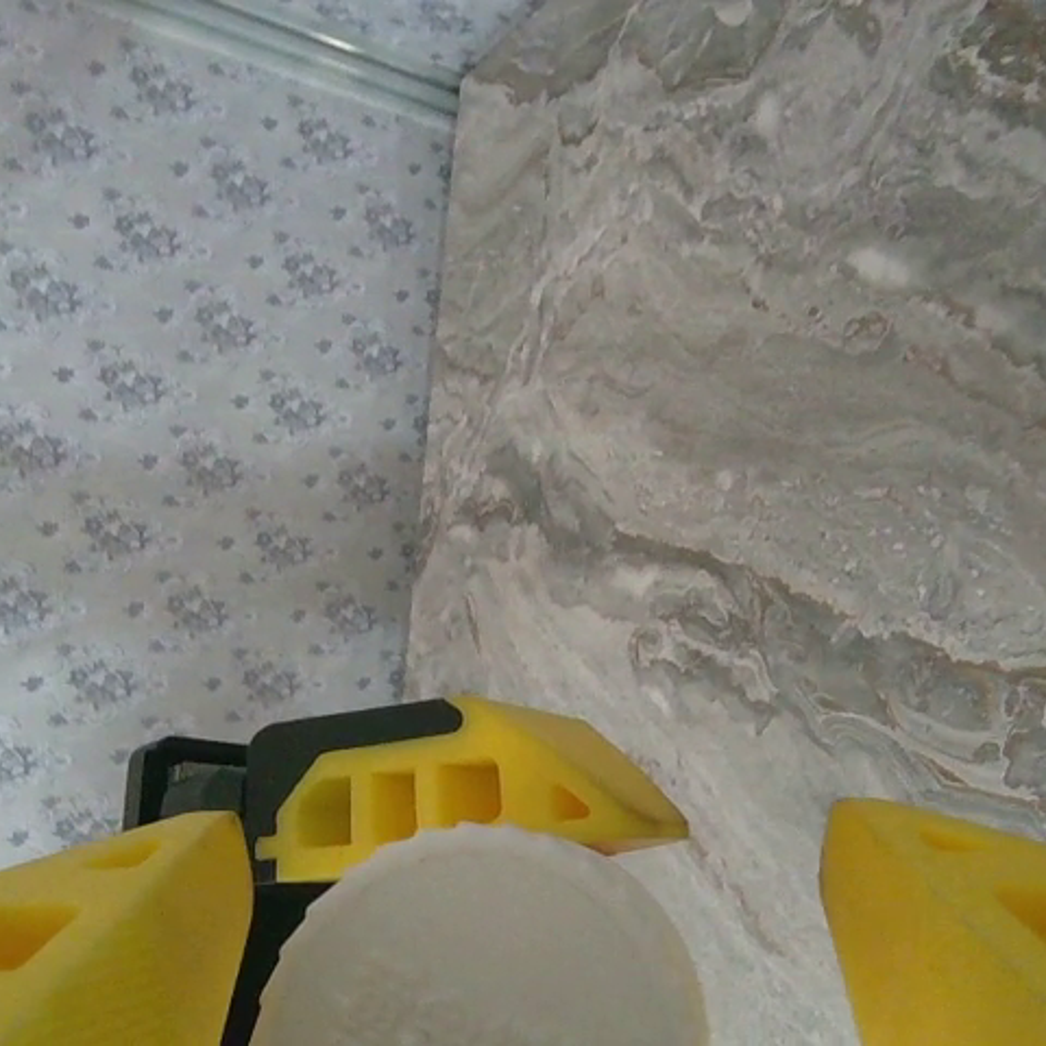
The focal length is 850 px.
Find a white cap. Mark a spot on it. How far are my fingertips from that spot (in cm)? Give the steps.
Where the fingertips would meet: pixel (535, 846), depth: about 9.3 cm
White cap: pixel (476, 935), depth: about 7.7 cm
Forward = object depth - fingertip depth = 7.7 - 9.3 = -1.6 cm
Right of the fingertips: about -0.6 cm
Down from the fingertips: about 0.2 cm
Distance = sqrt(forward^2 + right^2 + down^2) = sqrt((-1.6)^2 + (-0.6)^2 + 0.2^2) = 1.7 cm
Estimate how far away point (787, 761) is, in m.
0.356
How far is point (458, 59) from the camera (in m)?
0.720
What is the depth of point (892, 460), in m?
0.324
